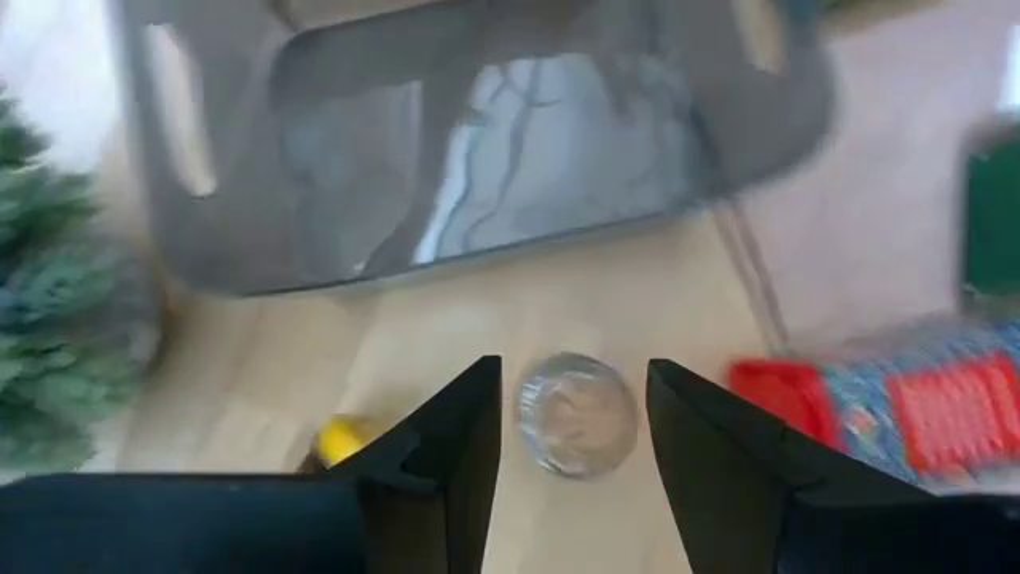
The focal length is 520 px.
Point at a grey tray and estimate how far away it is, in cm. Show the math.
Position in the image: (440, 133)
Edges: (134, 147), (812, 147)
Apparent size = 812 - 134 = 678 px
Real size ≈ 29.9 cm
Depth = focal length × real size / apparent size = 520 × 29.9 / 678 = 22.9 cm
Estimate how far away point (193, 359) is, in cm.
21.9
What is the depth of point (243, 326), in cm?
22.0
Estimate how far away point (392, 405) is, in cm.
21.7
